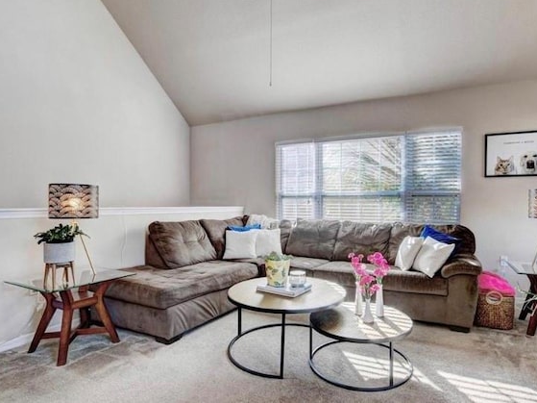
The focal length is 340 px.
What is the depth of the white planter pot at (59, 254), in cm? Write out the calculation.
Edge pixels: (43, 254), (75, 252)
Actual size ≈ 24.1 cm
Apparent size = √((75 - 43)² + (254 - 252)²) = 32 px
Depth = focal length · actual size / apparent size = 340 · 24.1 / 32 = 256.1 cm
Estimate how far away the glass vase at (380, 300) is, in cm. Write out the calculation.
Edge pixels: (378, 283), (379, 317)
Actual size ≈ 23.2 cm
Apparent size = √((379 - 378)² + (317 - 283)²) = 34 px
Depth = focal length · actual size / apparent size = 340 · 23.2 / 34 = 232.0 cm
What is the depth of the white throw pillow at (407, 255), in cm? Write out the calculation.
Edge pixels: (414, 236), (399, 269)
Actual size ≈ 35.8 cm
Apparent size = √((414 - 399)² + (269 - 236)²) = 36 px
Depth = focal length · actual size / apparent size = 340 · 35.8 / 36 = 338.1 cm
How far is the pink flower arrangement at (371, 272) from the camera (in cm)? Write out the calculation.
Edge pixels: (368, 254), (368, 299)
Actual size ≈ 30.5 cm
Apparent size = 299 - 254 = 45 px
Depth = focal length · actual size / apparent size = 340 · 30.5 / 45 = 230.4 cm
